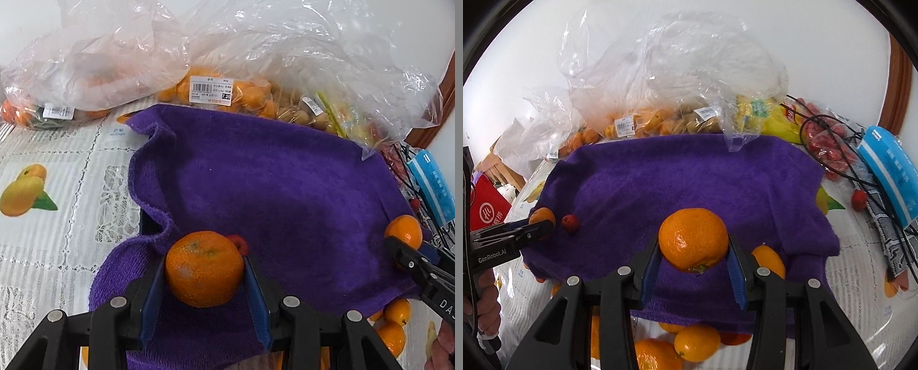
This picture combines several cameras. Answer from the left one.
The large orange at (204,268) lies at a distance from the purple towel at (279,200) of about 127 millimetres.
Out of the large orange at (204,268) and the purple towel at (279,200), closest to the camera is the large orange.
Along the optical axis, the surface at (194,138) is offset behind the surface at (295,257) by 44 millimetres.
The surface at (366,194) appears at a camera distance of 264 millimetres.
From the viewpoint of this photo, the surface at (255,95) is 270 millimetres away.
The distance separating the surface at (366,194) and the surface at (255,95) is roughly 202 millimetres.
